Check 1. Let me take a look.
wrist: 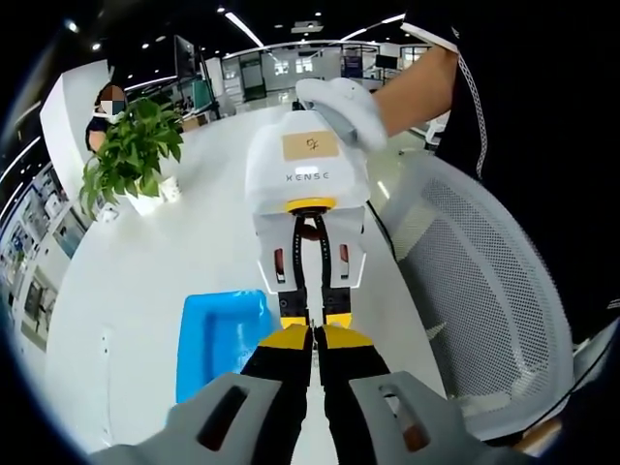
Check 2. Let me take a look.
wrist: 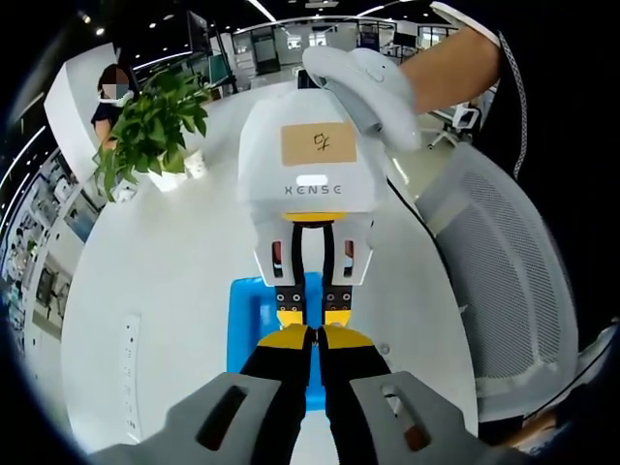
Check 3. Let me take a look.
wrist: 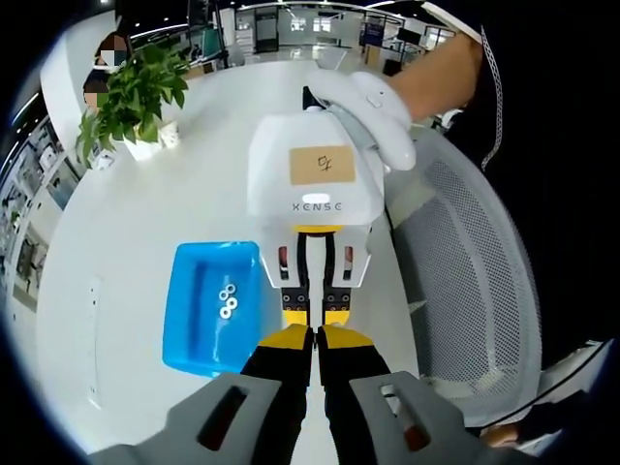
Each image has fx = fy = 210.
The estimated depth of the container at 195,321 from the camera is 0.232 meters.
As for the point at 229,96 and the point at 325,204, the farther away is the point at 229,96.
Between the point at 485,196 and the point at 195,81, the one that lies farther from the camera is the point at 195,81.
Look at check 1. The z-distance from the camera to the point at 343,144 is 0.091 meters.
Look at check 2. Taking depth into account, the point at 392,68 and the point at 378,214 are 0.323 meters apart.
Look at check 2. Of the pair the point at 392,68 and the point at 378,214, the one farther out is the point at 378,214.
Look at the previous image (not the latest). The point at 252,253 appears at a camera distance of 0.342 meters.
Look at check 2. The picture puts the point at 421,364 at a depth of 0.204 meters.
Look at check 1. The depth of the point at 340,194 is 0.092 meters.
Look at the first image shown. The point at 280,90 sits 4.581 meters from the camera.
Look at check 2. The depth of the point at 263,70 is 4.045 meters.
